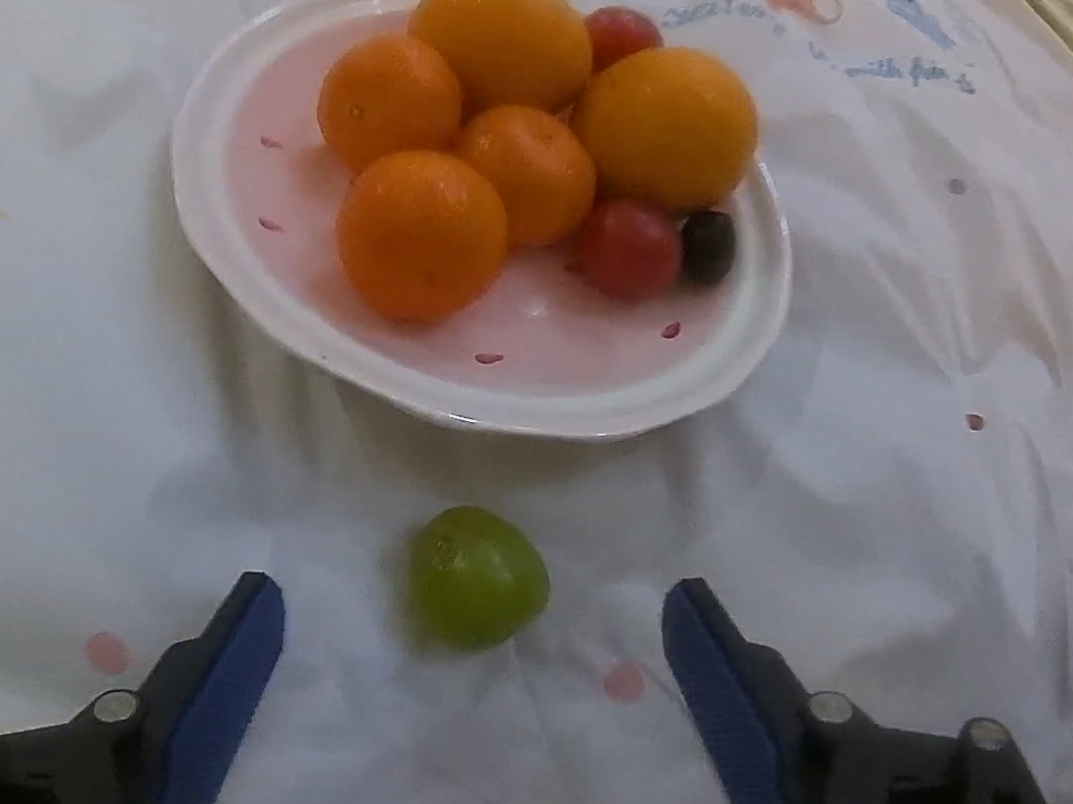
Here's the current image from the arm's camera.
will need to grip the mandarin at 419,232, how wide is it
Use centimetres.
4.3cm

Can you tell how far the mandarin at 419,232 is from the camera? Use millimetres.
136mm

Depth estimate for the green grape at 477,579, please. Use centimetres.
12.8cm

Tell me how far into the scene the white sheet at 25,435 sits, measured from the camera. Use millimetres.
117mm

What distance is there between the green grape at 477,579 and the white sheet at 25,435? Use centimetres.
11.4cm

